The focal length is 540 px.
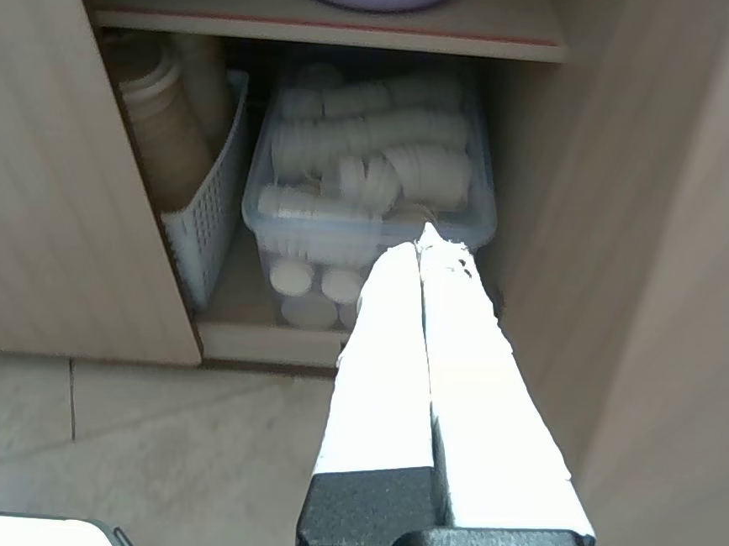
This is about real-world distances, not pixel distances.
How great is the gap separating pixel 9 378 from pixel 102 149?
20.04 inches

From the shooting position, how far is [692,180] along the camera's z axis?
32.0 centimetres

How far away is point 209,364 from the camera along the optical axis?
849 millimetres

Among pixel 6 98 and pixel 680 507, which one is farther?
pixel 6 98

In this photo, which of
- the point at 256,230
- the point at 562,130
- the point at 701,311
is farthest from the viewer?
the point at 256,230

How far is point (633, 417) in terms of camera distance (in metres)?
0.385

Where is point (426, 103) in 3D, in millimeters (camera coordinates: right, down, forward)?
(95, -257, 826)

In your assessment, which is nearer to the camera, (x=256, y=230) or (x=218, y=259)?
(x=256, y=230)

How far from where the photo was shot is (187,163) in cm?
70.8

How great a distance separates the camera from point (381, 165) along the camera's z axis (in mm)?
718

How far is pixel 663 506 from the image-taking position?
0.356 meters

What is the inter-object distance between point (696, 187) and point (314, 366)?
637 mm

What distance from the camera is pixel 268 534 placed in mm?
687

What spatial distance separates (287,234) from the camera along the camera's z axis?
645 millimetres

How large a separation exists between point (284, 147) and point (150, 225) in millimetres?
241

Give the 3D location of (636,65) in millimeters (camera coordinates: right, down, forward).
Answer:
(194, -148, 382)

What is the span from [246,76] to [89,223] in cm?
40.4

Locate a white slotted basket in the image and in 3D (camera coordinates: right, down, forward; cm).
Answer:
[205, 217], at (-21.5, -7.4, 73.7)
